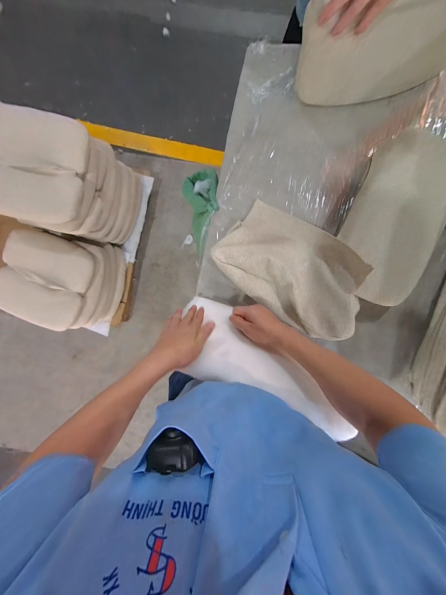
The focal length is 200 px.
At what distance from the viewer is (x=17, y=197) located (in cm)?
82.5

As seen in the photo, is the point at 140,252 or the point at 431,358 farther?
the point at 140,252

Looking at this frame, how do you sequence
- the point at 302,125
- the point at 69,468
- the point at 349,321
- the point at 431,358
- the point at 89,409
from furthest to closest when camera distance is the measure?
the point at 302,125 → the point at 431,358 → the point at 349,321 → the point at 89,409 → the point at 69,468

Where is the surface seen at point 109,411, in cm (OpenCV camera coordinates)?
(-17.3, 17.5, 30.6)

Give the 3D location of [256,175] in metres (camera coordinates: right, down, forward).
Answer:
(0.099, -0.356, 0.580)

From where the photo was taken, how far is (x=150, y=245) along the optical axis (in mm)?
1381

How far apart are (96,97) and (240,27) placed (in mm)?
1070

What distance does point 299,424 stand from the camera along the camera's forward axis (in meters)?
0.309

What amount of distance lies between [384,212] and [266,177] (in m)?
0.320

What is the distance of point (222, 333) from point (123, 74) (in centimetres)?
199.7

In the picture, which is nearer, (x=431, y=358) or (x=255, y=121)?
(x=431, y=358)

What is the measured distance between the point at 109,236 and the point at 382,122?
122.5 cm

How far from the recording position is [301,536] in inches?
5.93

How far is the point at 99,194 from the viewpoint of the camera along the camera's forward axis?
964 millimetres

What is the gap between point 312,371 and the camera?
389 mm

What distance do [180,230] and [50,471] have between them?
1312mm

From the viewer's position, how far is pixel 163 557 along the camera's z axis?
0.139m

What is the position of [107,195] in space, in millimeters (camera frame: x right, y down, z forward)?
(-583, -515, 1009)

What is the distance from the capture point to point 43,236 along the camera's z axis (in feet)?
3.331

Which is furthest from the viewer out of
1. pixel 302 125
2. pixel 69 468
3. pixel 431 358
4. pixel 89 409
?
pixel 302 125

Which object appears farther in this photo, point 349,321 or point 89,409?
point 349,321

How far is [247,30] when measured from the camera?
4.269ft

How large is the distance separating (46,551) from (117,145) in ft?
6.051
